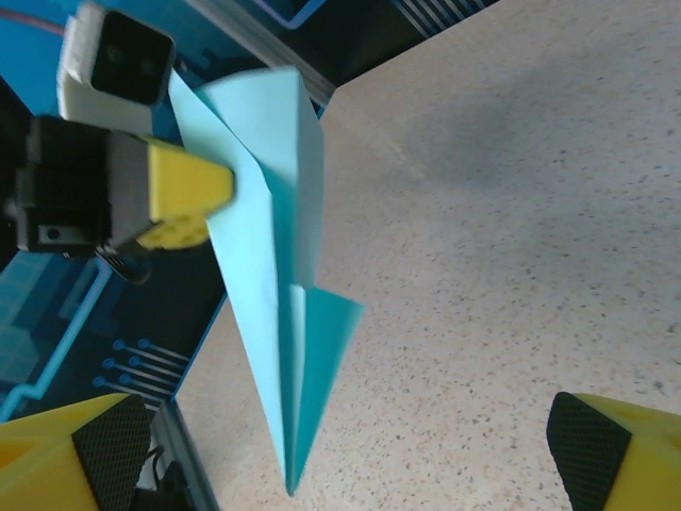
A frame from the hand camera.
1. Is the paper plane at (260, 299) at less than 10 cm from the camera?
No.
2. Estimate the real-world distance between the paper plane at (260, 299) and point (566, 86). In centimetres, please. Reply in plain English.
The paper plane at (260, 299) and point (566, 86) are 33.7 cm apart.
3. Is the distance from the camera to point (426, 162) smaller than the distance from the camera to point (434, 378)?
No.
